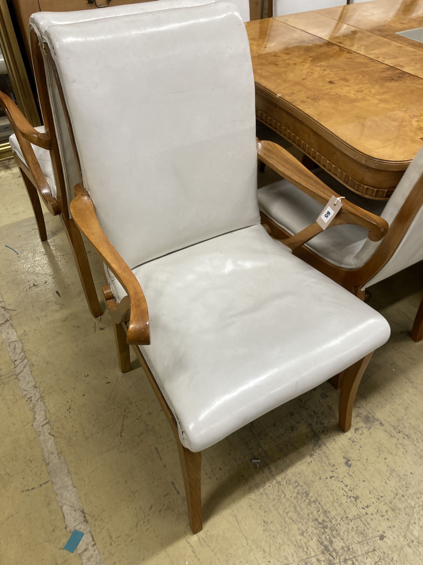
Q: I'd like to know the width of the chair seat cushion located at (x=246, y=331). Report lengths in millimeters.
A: About 525mm.
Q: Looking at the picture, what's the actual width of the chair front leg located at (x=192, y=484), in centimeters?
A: Around 3.7cm across.
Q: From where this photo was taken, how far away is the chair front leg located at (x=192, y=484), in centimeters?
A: That's 109.6cm.
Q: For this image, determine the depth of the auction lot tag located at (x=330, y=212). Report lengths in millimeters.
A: The auction lot tag located at (x=330, y=212) sits about 1193mm away.
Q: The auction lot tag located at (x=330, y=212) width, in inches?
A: About 1.3in, judging by the image.
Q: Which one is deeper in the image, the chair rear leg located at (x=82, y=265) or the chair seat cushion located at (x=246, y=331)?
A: I think the chair rear leg.
